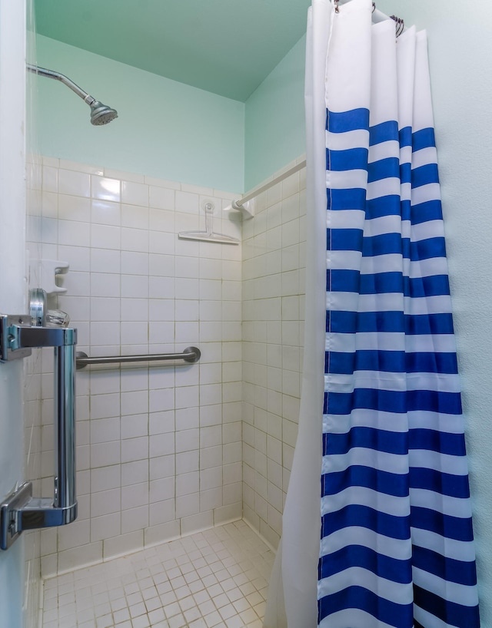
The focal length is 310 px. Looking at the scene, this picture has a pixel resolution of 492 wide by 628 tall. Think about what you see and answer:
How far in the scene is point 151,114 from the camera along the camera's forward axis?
56.8 inches

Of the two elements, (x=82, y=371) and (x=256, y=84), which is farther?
(x=256, y=84)

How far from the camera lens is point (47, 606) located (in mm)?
1081

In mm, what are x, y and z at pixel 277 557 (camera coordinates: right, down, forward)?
(94, 717, 896)

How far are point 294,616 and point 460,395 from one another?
2.34ft

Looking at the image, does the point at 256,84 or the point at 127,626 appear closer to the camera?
the point at 127,626

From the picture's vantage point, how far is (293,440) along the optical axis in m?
1.27

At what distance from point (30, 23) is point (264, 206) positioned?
0.99m

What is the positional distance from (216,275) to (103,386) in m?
0.74

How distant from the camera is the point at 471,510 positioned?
0.69 metres

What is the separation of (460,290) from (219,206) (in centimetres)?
119

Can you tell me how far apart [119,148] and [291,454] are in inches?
60.5

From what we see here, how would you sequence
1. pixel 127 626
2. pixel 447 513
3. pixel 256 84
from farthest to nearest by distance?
pixel 256 84, pixel 127 626, pixel 447 513

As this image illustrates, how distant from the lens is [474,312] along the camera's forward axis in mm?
711

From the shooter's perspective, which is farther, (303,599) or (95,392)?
(95,392)

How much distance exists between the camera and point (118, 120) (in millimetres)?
1370

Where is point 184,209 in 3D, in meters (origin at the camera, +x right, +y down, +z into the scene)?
(-0.30, -0.52, 1.50)

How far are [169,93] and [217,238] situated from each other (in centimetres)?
73

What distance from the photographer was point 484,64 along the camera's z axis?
2.27ft

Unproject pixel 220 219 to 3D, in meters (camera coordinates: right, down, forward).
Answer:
(-0.13, -0.50, 1.59)

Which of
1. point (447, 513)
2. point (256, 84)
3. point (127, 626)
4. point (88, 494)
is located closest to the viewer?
point (447, 513)

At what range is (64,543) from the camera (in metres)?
1.24

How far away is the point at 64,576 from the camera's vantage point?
122 centimetres
